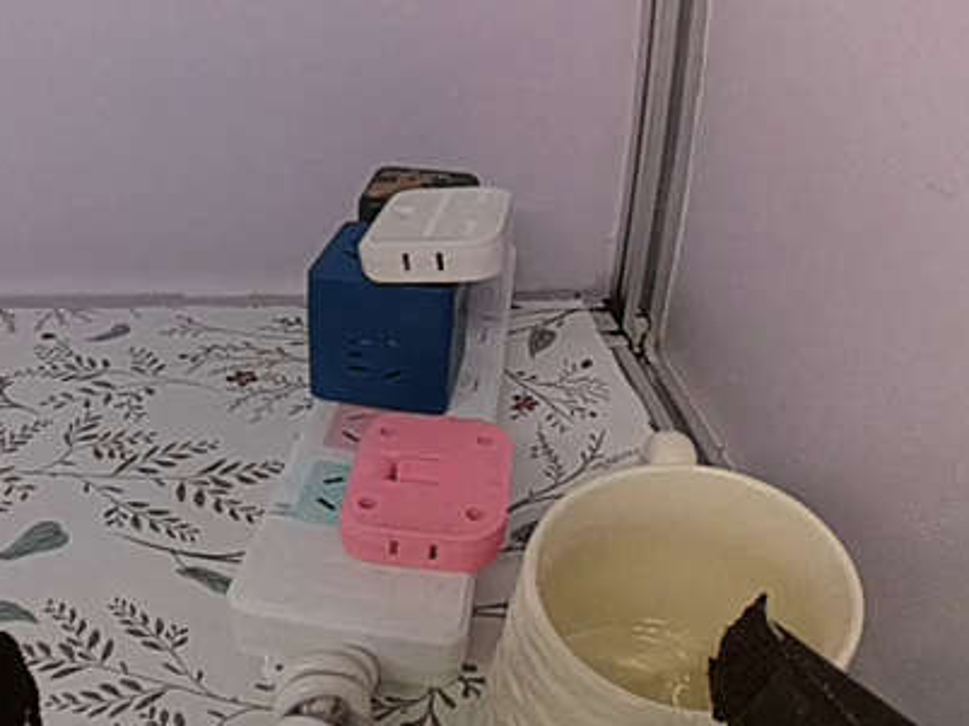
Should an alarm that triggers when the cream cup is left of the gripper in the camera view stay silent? yes
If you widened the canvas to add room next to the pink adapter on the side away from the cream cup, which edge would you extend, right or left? left
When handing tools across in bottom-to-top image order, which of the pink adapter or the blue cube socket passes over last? the blue cube socket
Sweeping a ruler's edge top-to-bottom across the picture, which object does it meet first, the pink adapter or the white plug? the white plug
